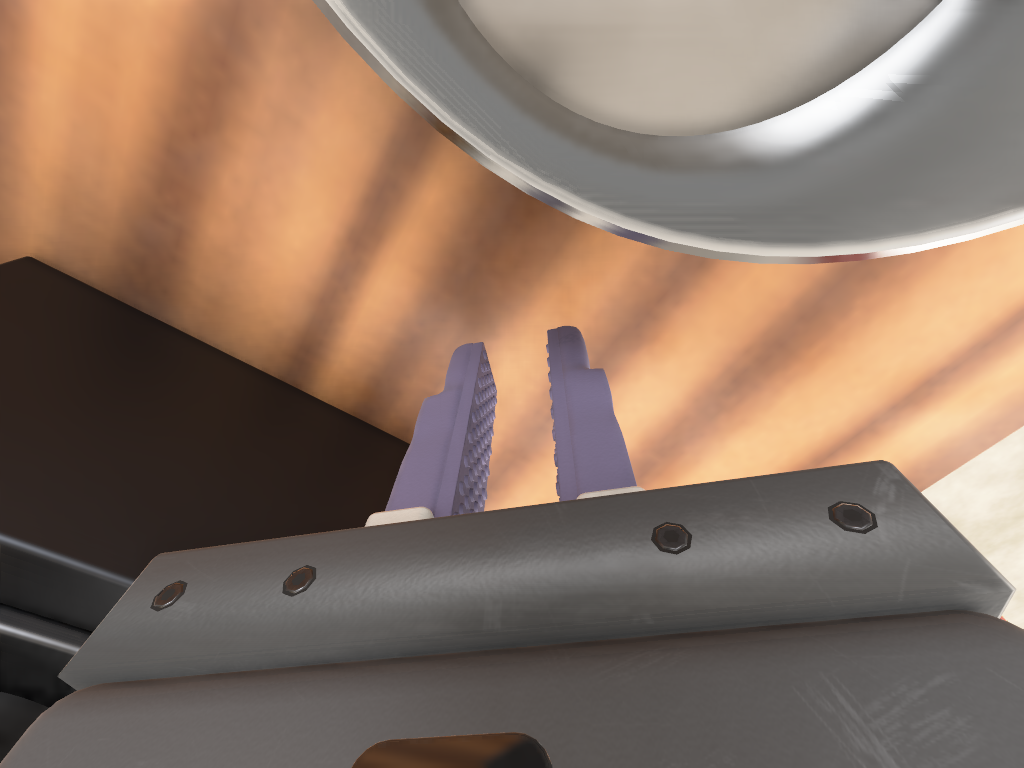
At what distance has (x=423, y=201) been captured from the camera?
14.7 cm

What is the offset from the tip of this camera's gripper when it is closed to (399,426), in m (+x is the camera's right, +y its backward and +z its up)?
(-0.050, -0.041, -0.025)

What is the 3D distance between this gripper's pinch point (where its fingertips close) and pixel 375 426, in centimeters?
7.8

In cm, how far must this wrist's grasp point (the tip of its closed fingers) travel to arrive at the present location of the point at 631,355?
4.7

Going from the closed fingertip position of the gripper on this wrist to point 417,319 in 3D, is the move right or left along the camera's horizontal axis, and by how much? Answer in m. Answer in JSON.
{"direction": "left", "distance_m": 0.037}

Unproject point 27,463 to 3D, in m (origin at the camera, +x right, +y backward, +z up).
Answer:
(-0.120, -0.114, -0.020)

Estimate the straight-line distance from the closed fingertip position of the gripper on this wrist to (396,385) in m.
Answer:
0.058

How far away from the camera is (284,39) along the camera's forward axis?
0.415 feet

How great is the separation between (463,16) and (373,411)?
0.135 meters

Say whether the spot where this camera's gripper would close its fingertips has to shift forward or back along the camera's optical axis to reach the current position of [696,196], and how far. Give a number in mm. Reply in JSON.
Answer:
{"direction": "back", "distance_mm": 63}

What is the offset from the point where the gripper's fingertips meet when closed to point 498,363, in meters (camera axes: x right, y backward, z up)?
(-0.008, -0.024, 0.000)

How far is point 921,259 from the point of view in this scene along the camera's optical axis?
0.497ft

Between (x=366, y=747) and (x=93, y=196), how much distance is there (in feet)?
0.614

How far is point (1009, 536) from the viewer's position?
4.362 feet

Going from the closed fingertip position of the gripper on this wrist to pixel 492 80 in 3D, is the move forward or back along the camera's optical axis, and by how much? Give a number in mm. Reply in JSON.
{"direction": "back", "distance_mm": 55}

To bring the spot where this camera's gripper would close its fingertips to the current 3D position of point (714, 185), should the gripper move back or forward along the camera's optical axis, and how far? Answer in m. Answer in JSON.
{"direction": "back", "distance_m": 0.056}

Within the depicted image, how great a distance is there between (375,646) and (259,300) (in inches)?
5.85

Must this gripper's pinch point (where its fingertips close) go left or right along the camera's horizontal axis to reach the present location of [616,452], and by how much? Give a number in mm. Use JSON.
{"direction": "right", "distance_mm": 18}

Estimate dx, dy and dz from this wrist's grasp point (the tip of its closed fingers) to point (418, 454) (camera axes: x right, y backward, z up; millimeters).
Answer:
(-24, 49, -23)

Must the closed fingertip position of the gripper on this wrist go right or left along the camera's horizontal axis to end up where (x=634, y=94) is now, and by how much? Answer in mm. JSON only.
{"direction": "right", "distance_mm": 31}
